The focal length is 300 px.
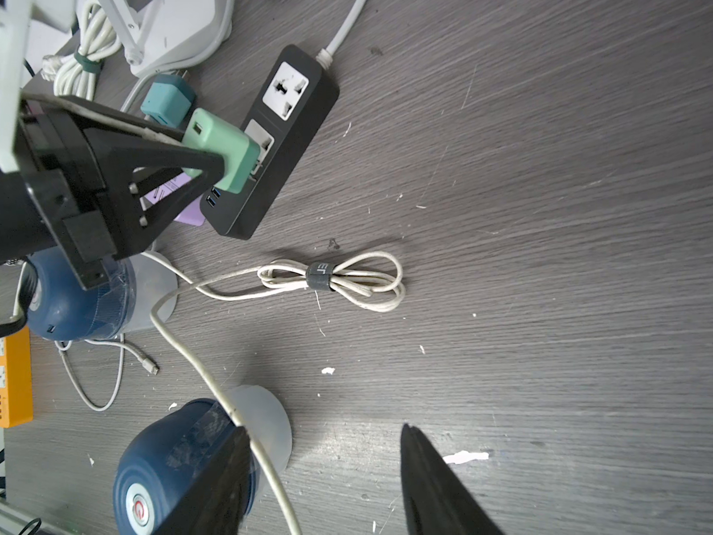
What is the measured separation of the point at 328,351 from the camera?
0.840 feet

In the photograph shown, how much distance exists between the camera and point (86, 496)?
1.333 ft

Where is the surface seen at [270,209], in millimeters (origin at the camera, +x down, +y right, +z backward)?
(-52, -85, -285)

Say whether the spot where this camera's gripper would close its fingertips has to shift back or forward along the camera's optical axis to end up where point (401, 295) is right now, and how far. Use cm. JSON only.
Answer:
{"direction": "forward", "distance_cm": 13.3}

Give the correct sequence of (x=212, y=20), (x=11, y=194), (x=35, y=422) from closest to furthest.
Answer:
(x=11, y=194) < (x=212, y=20) < (x=35, y=422)

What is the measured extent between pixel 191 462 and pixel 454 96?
29.0 centimetres

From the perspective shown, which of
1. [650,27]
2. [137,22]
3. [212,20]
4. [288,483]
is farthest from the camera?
[137,22]

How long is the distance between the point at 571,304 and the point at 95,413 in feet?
1.922

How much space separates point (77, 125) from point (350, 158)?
182 millimetres

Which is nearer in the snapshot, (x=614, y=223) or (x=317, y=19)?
(x=614, y=223)

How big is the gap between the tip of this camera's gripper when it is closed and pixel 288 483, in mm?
226

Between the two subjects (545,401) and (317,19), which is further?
(317,19)

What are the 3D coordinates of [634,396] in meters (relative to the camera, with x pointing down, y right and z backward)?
(0.067, 0.153, -0.180)

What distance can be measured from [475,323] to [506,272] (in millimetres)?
37

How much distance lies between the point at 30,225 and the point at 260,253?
165 mm

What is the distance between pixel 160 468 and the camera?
17.4 centimetres

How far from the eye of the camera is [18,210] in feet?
0.444

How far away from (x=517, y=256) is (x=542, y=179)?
0.154 feet

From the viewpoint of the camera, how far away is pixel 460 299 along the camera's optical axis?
21.6 centimetres

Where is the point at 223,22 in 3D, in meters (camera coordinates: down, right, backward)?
(-0.229, -0.134, -0.292)

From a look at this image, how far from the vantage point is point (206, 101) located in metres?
0.324

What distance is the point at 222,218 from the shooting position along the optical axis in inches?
10.32

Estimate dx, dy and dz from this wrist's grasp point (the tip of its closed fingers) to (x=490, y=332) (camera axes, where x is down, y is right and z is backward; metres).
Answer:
(-0.011, 0.096, -0.114)

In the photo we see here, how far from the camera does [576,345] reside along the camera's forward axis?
0.191m

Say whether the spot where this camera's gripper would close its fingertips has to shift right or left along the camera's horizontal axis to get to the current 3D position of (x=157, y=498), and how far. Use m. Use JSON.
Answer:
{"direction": "left", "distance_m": 0.114}

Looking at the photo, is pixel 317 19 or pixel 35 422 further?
pixel 35 422

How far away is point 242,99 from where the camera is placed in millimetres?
303
